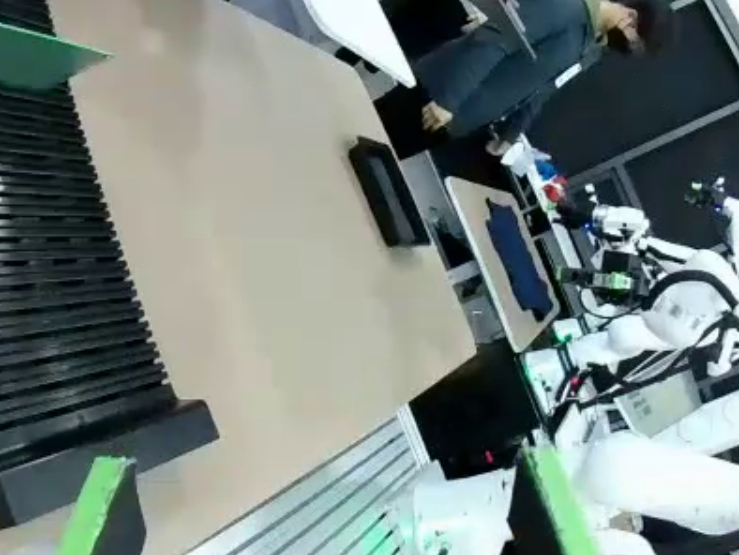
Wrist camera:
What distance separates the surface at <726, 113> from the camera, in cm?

about 430.7 centimetres

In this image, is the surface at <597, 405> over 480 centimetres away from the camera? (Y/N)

N

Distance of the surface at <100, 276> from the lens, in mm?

about 434 millimetres

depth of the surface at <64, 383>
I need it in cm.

about 37.0 centimetres

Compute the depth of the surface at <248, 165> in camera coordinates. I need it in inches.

about 29.1 inches

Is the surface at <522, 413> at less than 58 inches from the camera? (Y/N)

N

